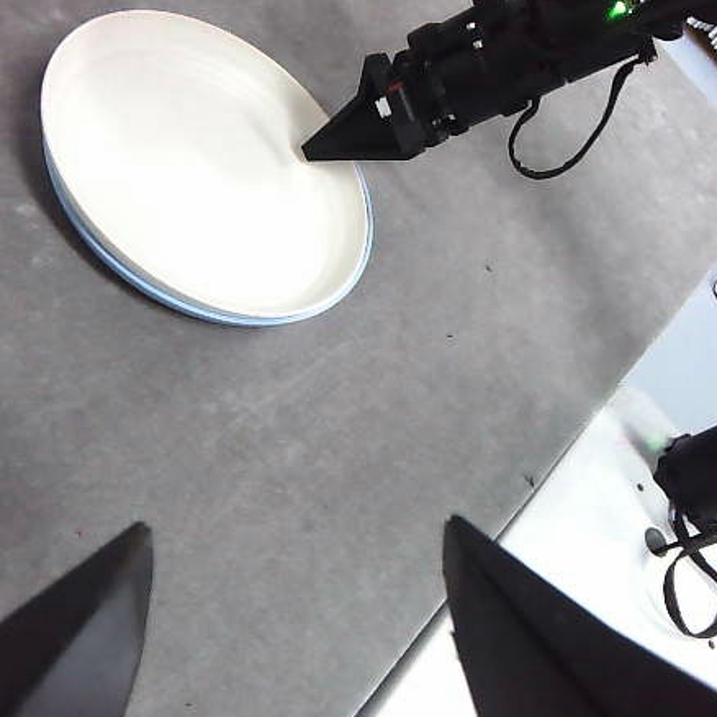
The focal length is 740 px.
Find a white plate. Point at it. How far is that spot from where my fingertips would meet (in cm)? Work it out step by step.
Where the fingertips would meet: pixel (306, 541), depth ≈ 12.3 cm
White plate: pixel (177, 125), depth ≈ 46.2 cm
Ahead = object depth − fingertip depth = 46.2 − 12.3 = 33.9 cm
Right of the fingertips ≈ -7.7 cm
Down from the fingertips ≈ -17.7 cm
Straight-line distance = √(ahead² + right² + down²) = √(33.9² + (-7.7)² + (-17.7)²) = 39.0 cm
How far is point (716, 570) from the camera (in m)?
0.52
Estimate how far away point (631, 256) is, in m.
0.65
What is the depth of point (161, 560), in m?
0.34
